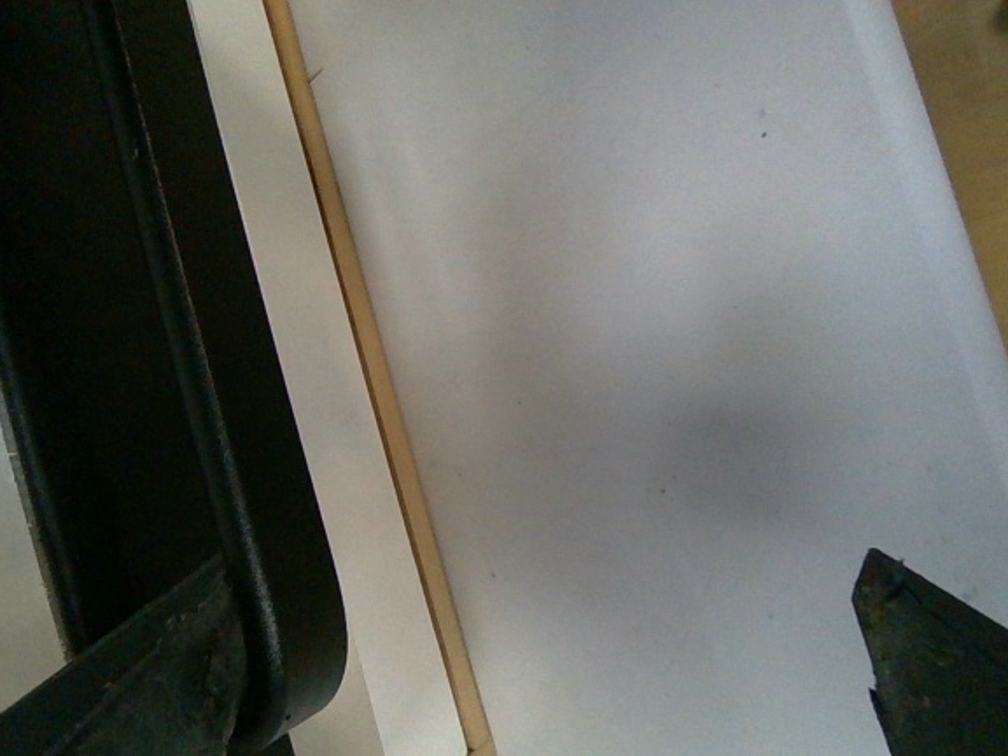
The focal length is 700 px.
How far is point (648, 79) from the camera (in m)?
0.200
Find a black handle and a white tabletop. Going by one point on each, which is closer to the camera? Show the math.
Black handle: at (165, 350), depth ≈ 9.2 cm
White tabletop: at (671, 350), depth ≈ 20.9 cm
Comparison: 9.2 < 20.9
Closer: black handle
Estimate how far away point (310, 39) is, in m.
0.254
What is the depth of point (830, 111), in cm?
18.0
